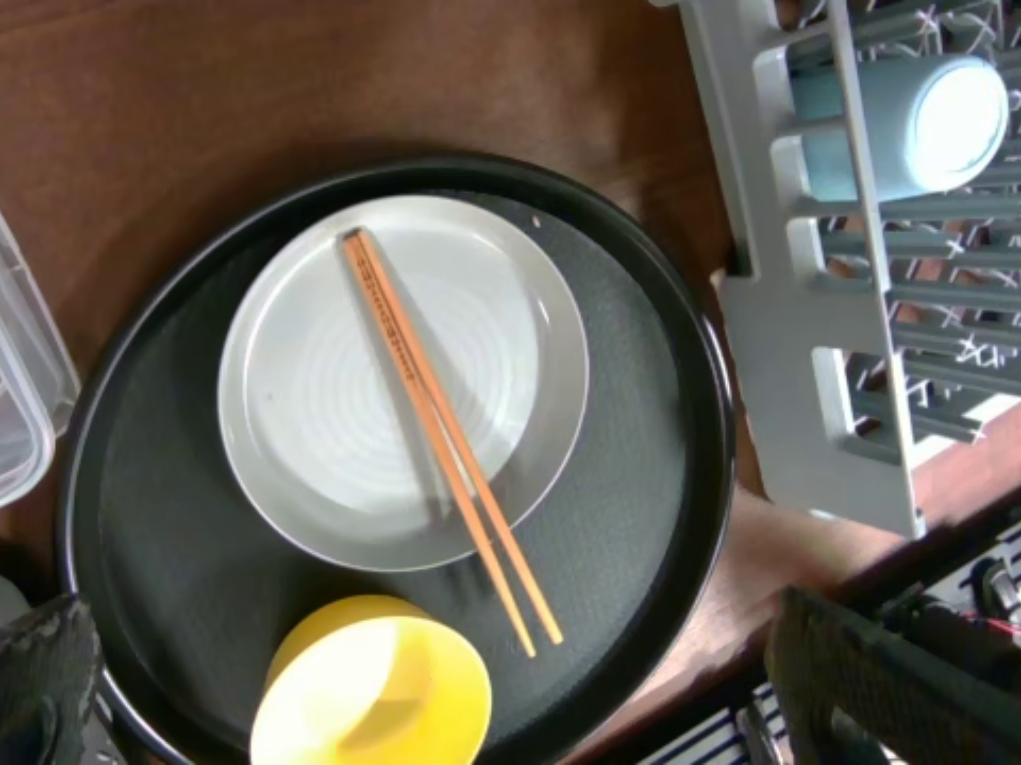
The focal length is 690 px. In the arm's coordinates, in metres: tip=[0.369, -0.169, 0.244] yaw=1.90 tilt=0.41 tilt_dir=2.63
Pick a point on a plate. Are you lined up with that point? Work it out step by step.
Plate: at (326, 447)
Where the gripper would land: (275, 360)
Offset right in the picture ≈ 0.024 m
Offset up in the picture ≈ -0.045 m
Picture right, in the arm's axes = (cos(yaw), sin(yaw)) = (cos(1.90), sin(1.90)) = (-0.323, 0.946)
Picture up, in the arm's axes = (-sin(yaw), cos(yaw)) = (-0.946, -0.323)
Move = offset right · picture right + offset up · picture up = 0.024 · (-0.323, 0.946) + (-0.045) · (-0.946, -0.323) = (0.035, 0.037) m
Target = tip + move = (0.369, -0.169) + (0.035, 0.037) = (0.404, -0.132) m
Length of the move = √(0.035² + 0.037²) = 0.051 m
Lined up (within 0.02 m)? 0.051 ≥ 0.02, so no
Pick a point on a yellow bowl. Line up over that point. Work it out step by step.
Yellow bowl: at (379, 681)
Where the gripper would land: (275, 360)
Offset right in the picture ≈ 0.052 m
Offset up in the picture ≈ -0.185 m
Picture right, in the arm's axes = (cos(yaw), sin(yaw)) = (cos(1.90), sin(1.90)) = (-0.323, 0.946)
Picture up, in the arm's axes = (-sin(yaw), cos(yaw)) = (-0.946, -0.323)
Move = offset right · picture right + offset up · picture up = 0.052 · (-0.323, 0.946) + (-0.185) · (-0.946, -0.323) = (0.158, 0.109) m
Target = tip + move = (0.369, -0.169) + (0.158, 0.109) = (0.527, -0.060) m
Length of the move = √(0.158² + 0.109²) = 0.192 m
Lined up before moving (within 0.02 m)? 0.192 ≥ 0.02, so no
